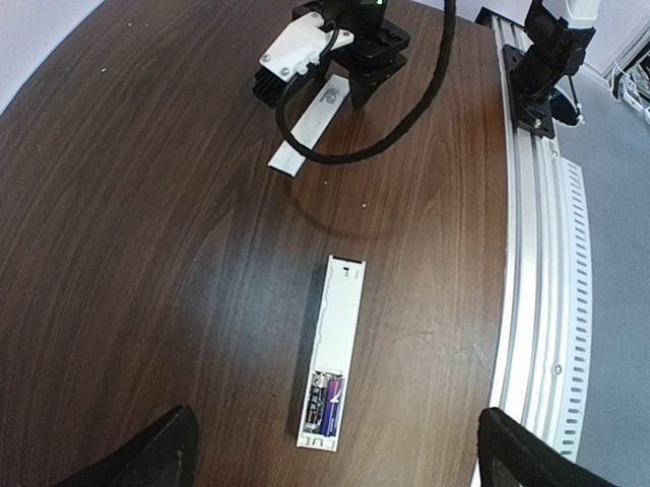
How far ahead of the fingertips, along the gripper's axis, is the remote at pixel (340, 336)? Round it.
14 cm.

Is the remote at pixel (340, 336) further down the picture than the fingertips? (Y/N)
N.

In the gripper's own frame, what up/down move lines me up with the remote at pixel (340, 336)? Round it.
7 cm down.

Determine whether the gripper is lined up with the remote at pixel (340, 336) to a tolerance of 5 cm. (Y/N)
N.

